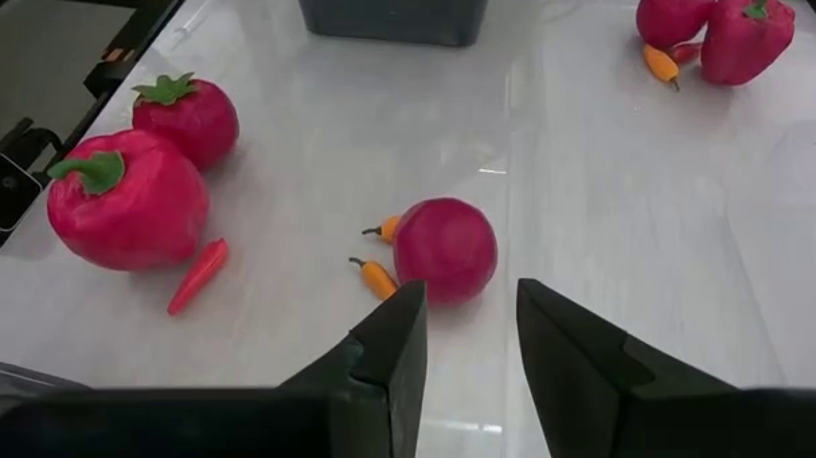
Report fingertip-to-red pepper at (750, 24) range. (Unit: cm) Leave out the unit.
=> 42.8
